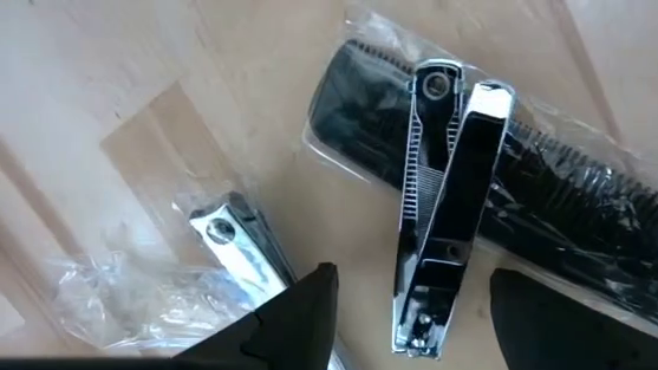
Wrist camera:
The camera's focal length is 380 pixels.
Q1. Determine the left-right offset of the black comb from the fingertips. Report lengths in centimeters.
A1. Right 3.4 cm

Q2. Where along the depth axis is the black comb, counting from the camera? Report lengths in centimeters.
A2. 8.6 cm

